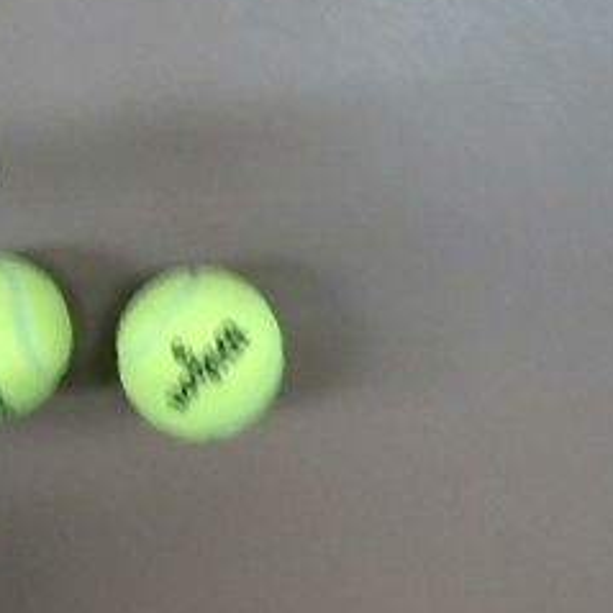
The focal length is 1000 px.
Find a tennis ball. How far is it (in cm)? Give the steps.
Position in the image: (201, 339)
Opposite edges: (201, 268), (201, 439)
Apparent size = 439 - 268 = 171 px
True size ~ 6.8 cm
Distance = focal length * true size / apparent size = 1000 * 6.8 / 171 = 39.8 cm
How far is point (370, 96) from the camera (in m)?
0.413
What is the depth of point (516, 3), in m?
0.403
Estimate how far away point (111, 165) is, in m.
0.421
